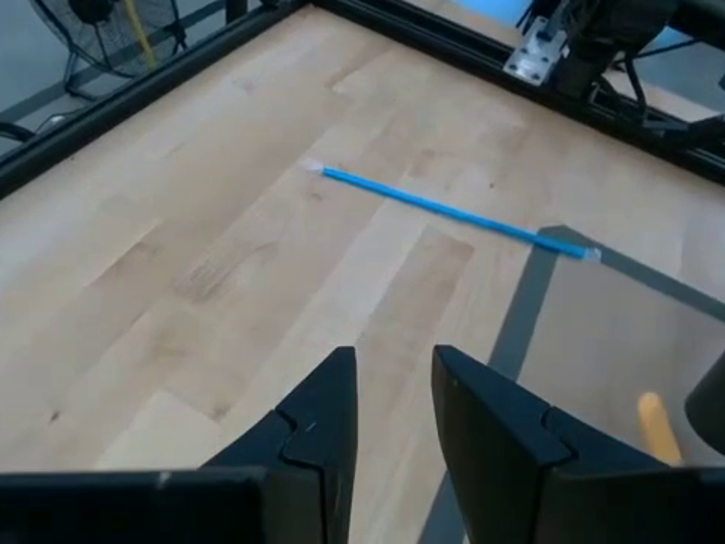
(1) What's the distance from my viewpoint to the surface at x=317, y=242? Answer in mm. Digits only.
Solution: 417
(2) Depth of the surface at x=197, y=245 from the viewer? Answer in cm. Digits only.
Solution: 39.0
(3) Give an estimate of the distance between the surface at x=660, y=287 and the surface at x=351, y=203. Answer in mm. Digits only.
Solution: 300
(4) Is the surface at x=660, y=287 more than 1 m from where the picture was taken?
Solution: No
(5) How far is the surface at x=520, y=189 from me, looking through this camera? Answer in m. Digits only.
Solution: 0.512
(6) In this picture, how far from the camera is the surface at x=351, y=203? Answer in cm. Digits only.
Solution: 45.2
